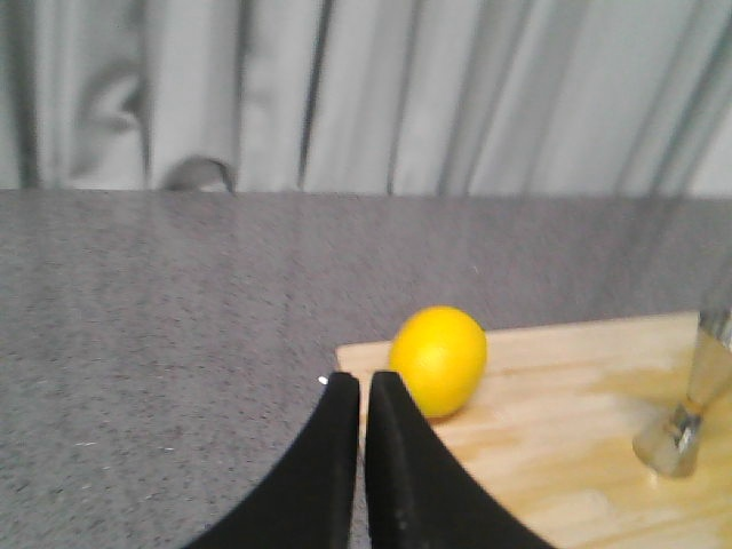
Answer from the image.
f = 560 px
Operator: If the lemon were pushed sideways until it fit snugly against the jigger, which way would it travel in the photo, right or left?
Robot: right
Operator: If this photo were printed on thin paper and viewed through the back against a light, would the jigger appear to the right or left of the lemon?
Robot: left
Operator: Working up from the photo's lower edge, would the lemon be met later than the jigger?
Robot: yes
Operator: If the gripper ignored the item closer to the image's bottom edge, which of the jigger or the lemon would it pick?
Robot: the lemon
